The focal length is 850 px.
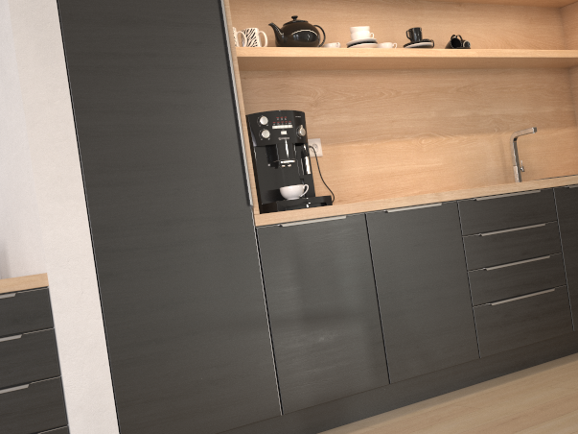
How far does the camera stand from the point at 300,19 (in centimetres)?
402

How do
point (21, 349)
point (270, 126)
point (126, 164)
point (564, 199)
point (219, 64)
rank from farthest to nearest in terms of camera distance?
1. point (564, 199)
2. point (270, 126)
3. point (219, 64)
4. point (126, 164)
5. point (21, 349)

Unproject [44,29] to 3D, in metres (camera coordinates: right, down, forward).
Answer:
(-0.77, -0.59, 2.78)

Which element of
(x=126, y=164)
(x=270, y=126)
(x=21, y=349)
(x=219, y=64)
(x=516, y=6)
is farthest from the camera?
(x=516, y=6)

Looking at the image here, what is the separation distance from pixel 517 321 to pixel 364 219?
94 cm

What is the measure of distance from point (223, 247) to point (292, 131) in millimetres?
604

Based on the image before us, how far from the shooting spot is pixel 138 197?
114 inches

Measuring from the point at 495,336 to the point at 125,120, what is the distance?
72.8 inches

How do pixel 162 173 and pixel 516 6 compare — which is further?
pixel 516 6

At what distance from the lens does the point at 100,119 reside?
9.33 ft

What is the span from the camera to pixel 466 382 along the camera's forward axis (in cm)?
362

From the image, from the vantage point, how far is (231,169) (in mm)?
3077

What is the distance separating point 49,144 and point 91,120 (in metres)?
0.16

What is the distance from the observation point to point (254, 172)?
3.29 m

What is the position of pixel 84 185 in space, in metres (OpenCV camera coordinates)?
(-0.65, -0.10, 2.80)

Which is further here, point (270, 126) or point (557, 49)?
point (557, 49)

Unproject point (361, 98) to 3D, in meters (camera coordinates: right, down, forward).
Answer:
(0.36, -0.58, 4.16)

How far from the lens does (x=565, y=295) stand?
3.93m

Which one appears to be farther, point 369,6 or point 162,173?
point 369,6

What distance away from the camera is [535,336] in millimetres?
3800

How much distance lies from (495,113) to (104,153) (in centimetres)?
252

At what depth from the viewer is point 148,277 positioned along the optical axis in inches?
113

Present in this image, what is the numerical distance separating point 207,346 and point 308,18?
1.79 meters
